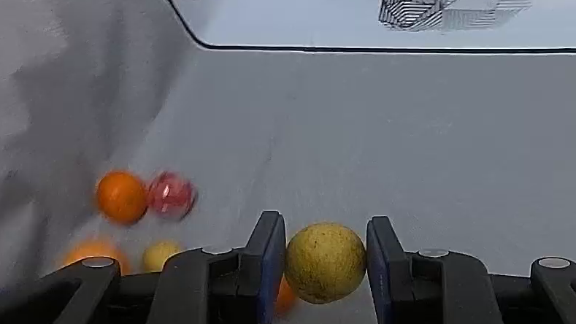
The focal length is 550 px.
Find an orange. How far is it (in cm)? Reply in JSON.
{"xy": [122, 198], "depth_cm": 35.4}
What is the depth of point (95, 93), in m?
0.380
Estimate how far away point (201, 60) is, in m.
0.471
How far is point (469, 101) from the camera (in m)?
0.364
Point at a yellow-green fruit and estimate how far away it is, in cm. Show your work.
Position in the image: (325, 265)
Edge pixels: (325, 222), (325, 302)
Apparent size = 302 - 222 = 80 px
Actual size: about 1.9 cm
Depth = focal length * actual size / apparent size = 550 * 1.9 / 80 = 13.1 cm
